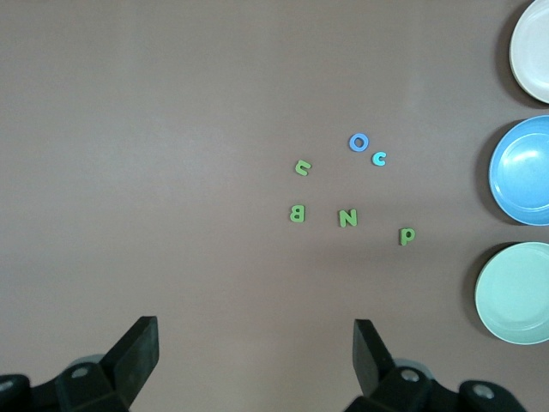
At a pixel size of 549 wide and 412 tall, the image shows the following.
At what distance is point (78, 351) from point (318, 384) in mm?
480

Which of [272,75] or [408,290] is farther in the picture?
[408,290]

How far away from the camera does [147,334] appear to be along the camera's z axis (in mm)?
137

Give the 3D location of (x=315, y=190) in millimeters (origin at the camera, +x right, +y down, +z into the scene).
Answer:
(71, -35, 622)

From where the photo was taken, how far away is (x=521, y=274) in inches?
24.76

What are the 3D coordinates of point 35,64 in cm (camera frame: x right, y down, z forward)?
(-43.8, -26.3, 59.8)

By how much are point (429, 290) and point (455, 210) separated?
0.162 m

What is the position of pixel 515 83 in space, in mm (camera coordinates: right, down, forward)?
(438, -232, 606)

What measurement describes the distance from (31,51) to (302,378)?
0.796 m

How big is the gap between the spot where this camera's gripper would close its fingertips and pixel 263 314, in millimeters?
501

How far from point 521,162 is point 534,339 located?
33.7 cm

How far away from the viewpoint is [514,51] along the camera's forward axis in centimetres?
59.0

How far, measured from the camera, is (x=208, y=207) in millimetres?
624

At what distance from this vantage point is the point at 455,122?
0.611 m

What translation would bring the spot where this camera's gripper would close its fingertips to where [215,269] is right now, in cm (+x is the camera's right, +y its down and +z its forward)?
(-10.7, 5.3, 47.2)

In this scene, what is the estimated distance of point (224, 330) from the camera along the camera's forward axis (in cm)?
64.8

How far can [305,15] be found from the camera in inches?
23.30

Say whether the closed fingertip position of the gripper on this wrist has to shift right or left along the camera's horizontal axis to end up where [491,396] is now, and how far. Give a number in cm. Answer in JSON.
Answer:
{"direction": "right", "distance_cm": 7.1}

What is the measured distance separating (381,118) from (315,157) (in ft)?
0.463

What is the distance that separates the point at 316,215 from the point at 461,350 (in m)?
0.397

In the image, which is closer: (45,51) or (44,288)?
(45,51)

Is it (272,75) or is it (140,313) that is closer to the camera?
(272,75)

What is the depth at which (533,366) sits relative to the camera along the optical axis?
2.158 ft

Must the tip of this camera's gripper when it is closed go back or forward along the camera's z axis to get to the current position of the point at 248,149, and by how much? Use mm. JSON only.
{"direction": "forward", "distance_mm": 450}

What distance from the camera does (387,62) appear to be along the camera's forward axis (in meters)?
0.600
